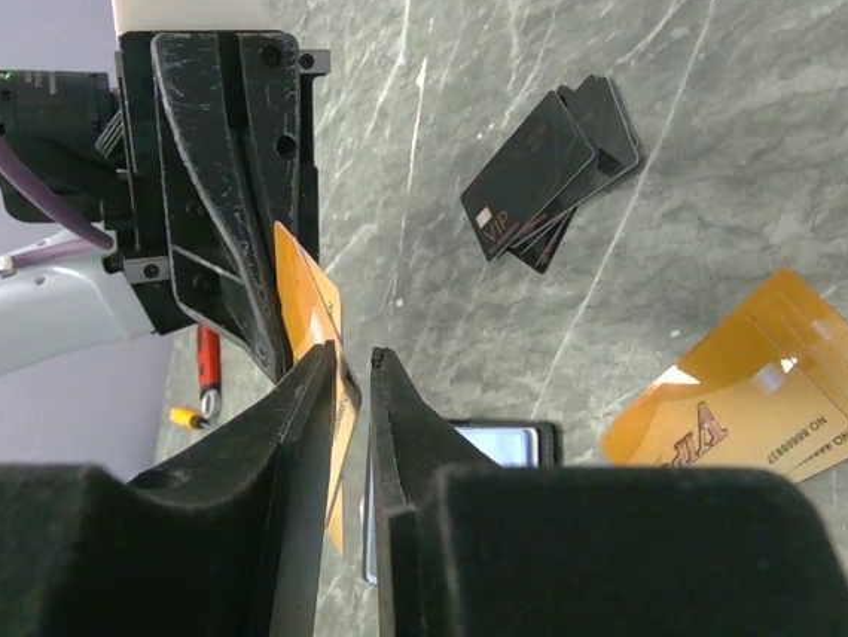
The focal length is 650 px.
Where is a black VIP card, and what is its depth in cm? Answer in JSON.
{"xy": [546, 154], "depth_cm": 34.1}
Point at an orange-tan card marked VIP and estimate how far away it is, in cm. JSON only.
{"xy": [729, 413], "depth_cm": 24.3}
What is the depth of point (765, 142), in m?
0.251
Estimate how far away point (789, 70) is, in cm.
24.7
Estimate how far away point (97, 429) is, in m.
0.846
